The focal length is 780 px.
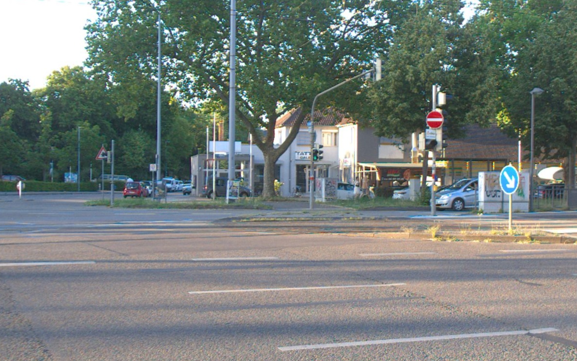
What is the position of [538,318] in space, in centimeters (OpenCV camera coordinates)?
(239, 125, 745)

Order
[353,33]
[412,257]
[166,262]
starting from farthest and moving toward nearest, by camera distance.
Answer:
[353,33] > [412,257] > [166,262]

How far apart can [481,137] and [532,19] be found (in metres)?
23.8

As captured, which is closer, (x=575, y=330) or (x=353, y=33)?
(x=575, y=330)

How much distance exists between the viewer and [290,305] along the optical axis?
775cm

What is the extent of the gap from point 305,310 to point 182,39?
3617cm

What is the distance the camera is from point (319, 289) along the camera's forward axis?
345 inches

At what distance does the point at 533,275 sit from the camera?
10254mm

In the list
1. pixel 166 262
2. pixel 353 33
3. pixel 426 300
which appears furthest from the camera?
pixel 353 33

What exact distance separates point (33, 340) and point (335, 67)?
48.2m

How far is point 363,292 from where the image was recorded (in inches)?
343

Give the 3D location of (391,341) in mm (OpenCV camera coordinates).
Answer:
(841, 1248, 6375)

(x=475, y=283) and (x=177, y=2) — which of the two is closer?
(x=475, y=283)

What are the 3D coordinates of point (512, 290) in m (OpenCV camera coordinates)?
(2.59, 1.21, 9.03)

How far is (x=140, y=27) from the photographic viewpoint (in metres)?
43.3

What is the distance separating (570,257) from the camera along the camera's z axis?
12.2 m

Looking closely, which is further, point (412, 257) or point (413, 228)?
point (413, 228)

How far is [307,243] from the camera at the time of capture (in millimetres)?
13545

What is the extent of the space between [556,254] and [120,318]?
7977 mm

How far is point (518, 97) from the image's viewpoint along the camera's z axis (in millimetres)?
46694

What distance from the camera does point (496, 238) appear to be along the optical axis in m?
15.1

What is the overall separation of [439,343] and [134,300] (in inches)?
123

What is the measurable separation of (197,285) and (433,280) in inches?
117
